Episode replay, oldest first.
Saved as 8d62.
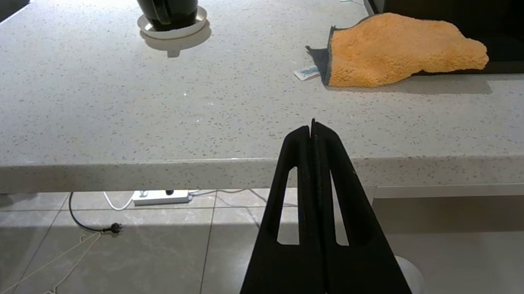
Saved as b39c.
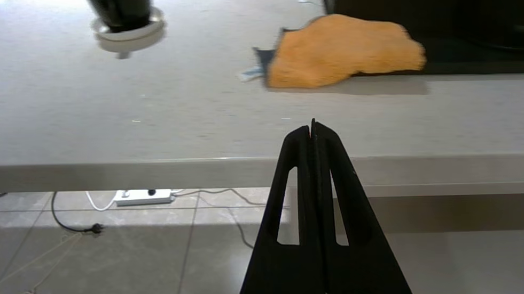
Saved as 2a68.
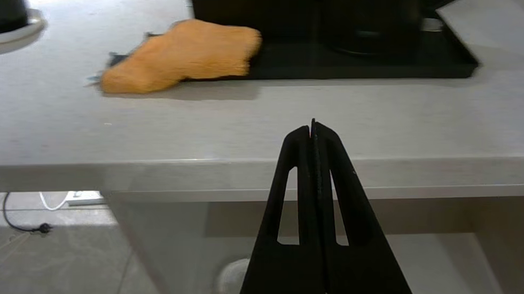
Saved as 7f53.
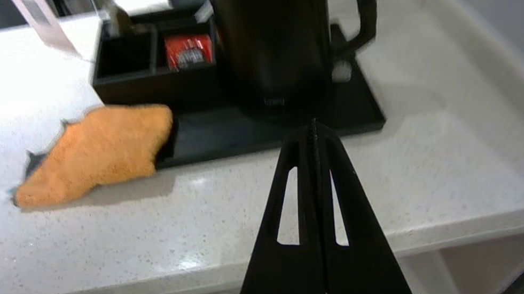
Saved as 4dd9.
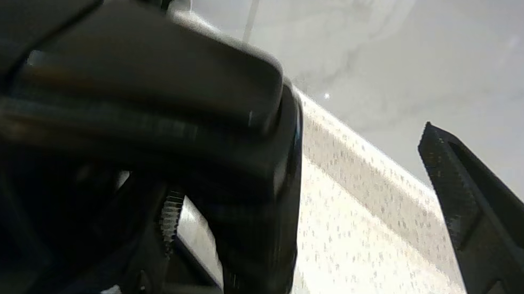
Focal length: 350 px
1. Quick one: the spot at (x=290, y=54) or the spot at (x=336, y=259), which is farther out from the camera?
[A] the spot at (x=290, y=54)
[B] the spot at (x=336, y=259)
[A] the spot at (x=290, y=54)
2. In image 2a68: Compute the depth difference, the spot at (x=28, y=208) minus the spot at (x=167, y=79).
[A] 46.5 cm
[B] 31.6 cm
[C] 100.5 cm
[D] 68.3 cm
[C] 100.5 cm
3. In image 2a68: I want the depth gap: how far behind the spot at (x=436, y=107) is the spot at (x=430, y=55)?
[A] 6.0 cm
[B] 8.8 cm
[A] 6.0 cm
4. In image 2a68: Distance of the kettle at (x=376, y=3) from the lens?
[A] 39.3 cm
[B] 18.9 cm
[A] 39.3 cm
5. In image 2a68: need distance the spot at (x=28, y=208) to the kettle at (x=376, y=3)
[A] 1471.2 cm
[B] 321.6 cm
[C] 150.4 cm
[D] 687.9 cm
[C] 150.4 cm
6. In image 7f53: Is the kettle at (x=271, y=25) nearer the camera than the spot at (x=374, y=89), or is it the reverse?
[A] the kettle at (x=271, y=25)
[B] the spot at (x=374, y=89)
[A] the kettle at (x=271, y=25)
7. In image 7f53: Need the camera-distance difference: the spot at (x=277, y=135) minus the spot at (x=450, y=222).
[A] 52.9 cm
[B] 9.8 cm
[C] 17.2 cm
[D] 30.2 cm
[B] 9.8 cm
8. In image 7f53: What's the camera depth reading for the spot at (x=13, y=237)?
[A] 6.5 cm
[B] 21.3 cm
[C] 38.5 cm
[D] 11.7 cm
[C] 38.5 cm
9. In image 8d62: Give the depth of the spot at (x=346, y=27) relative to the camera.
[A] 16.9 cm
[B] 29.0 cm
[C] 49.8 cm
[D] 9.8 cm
[C] 49.8 cm
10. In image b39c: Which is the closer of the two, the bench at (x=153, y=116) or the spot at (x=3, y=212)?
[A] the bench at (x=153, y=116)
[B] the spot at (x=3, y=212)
[A] the bench at (x=153, y=116)
